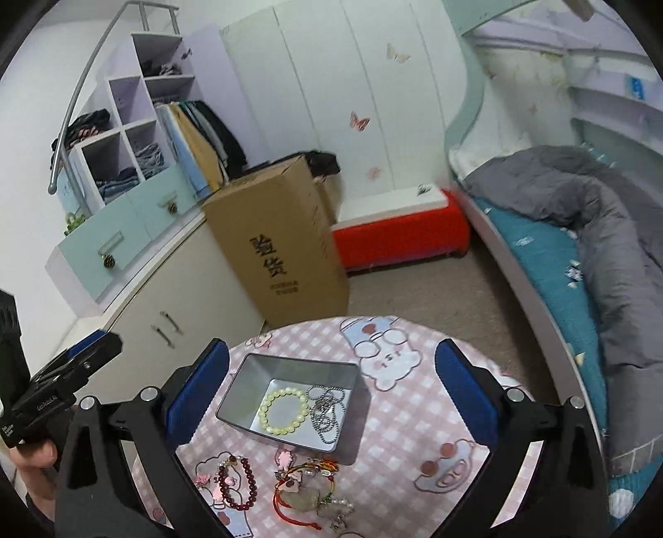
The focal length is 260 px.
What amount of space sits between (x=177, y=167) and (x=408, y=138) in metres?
1.291

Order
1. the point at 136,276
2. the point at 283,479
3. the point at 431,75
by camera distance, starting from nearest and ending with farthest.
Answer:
the point at 283,479 < the point at 136,276 < the point at 431,75

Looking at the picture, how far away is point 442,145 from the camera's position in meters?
1.336

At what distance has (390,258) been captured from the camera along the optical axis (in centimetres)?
146.5

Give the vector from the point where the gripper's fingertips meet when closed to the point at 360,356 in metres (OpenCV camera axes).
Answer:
(0.037, 0.074, 0.184)

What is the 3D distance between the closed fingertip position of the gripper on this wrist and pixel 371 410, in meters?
0.177

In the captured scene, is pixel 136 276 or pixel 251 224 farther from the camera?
pixel 251 224

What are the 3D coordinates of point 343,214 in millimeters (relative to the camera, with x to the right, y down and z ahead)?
(74, -324, 1484)

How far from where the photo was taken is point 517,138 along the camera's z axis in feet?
3.837

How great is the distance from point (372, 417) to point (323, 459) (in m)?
0.072

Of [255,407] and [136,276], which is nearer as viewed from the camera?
[255,407]

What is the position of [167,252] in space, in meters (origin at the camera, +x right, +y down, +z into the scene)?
(-0.623, -0.068, 0.834)

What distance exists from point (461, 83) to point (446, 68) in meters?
0.128

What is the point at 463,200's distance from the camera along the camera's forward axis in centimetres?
126.4

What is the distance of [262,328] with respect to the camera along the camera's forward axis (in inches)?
54.11

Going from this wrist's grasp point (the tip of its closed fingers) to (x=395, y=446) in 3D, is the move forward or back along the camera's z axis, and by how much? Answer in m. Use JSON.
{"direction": "forward", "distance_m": 0.079}

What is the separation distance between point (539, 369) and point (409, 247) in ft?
3.128

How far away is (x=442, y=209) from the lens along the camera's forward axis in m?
1.260

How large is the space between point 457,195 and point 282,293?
3.776 ft

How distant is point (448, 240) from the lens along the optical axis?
4.406 ft

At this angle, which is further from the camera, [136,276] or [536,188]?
[536,188]

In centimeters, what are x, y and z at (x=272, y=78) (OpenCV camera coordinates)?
(-35.2, -115.0, 119.3)

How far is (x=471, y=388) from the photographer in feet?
0.238

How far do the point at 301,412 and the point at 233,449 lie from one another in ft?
0.351

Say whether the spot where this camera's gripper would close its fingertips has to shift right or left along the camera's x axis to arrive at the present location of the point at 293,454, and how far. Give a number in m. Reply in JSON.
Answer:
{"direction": "left", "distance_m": 0.043}

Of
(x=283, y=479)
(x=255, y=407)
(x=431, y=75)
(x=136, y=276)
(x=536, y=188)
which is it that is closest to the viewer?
(x=283, y=479)

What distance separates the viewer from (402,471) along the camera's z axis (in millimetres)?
183
